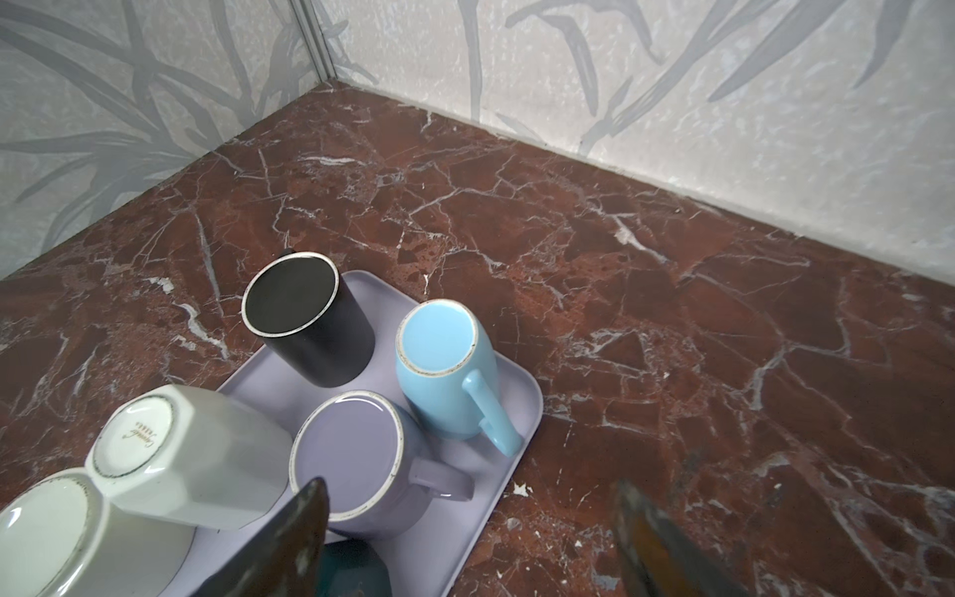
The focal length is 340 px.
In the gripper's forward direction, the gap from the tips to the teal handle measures 4.5 inches.
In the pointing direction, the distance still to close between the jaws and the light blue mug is 4.6 inches.
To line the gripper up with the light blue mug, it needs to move 0.6 inches left.
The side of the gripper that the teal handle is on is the right.
